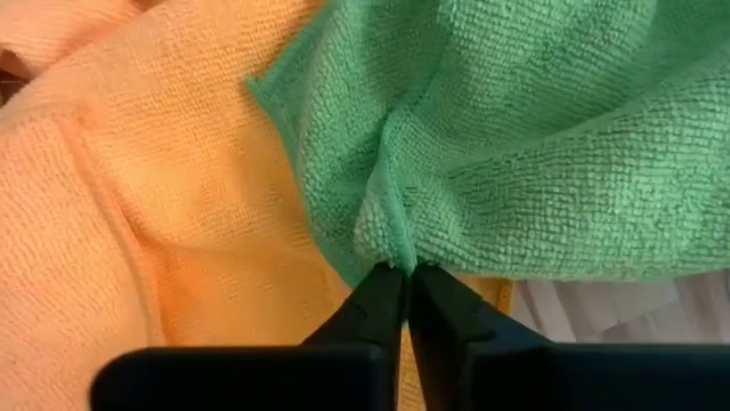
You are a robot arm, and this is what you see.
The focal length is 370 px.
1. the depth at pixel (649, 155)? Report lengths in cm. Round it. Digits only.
9
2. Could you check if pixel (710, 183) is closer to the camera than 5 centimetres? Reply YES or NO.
NO.
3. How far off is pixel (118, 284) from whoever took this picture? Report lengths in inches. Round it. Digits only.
5
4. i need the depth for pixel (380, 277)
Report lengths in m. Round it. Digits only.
0.09
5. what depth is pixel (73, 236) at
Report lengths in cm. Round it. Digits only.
12
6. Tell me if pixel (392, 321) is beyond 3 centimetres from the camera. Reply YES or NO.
YES.
